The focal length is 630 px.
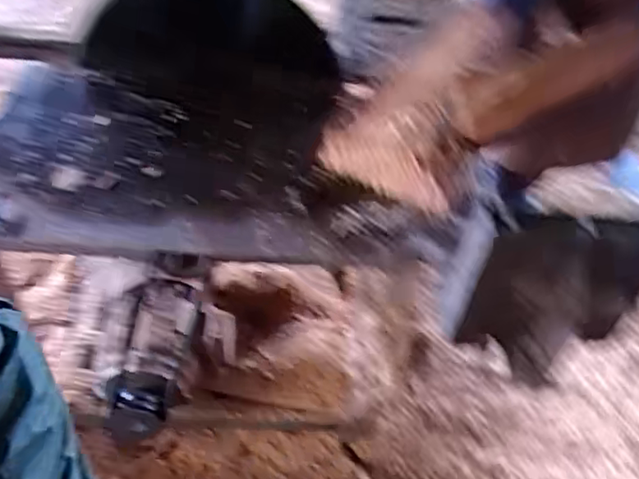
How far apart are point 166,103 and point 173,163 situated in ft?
0.43

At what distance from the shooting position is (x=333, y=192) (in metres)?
0.88

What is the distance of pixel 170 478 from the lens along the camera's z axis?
131.7cm

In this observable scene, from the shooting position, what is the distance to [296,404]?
1.33m

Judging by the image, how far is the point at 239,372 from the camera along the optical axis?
1.34 metres

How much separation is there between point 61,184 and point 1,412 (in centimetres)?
56.7

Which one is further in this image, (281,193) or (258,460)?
(258,460)

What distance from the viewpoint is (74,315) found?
1511mm

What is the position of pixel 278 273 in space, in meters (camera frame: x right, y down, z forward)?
(-0.092, 0.076, 1.421)

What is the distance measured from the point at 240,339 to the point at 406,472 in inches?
18.02

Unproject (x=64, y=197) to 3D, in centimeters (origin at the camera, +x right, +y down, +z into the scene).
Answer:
(-33.5, -5.5, 83.3)

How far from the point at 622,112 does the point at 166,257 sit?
3.972 ft

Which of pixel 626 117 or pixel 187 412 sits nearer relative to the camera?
pixel 187 412

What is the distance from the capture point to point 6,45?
3.767 feet

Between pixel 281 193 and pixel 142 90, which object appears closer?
pixel 281 193

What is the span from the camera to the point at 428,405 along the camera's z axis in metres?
1.41

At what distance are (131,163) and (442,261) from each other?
45.0cm

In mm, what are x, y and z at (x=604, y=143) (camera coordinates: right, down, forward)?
(725, -245, 1597)

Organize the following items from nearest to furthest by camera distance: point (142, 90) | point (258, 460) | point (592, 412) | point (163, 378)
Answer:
point (142, 90)
point (163, 378)
point (258, 460)
point (592, 412)

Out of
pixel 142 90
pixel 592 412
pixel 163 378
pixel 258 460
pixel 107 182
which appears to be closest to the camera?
pixel 107 182

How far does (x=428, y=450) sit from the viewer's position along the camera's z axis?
1.36 meters

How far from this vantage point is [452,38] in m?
1.18

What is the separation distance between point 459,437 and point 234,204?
0.84m
